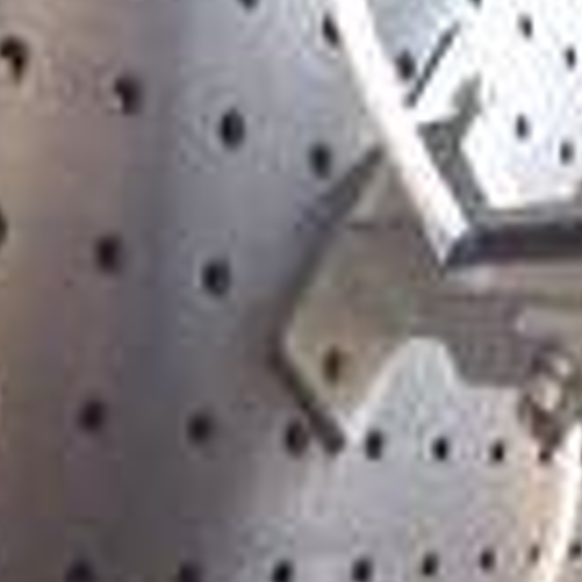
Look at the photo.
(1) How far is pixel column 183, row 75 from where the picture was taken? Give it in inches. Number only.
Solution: 6.1
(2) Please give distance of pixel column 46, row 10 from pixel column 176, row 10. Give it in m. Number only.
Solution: 0.029
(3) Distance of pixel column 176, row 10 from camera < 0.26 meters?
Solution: Yes
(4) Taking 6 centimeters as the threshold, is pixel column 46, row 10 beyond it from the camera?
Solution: Yes
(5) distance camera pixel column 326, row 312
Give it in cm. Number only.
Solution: 17.5
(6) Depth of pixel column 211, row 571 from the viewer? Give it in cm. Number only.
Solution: 16.2
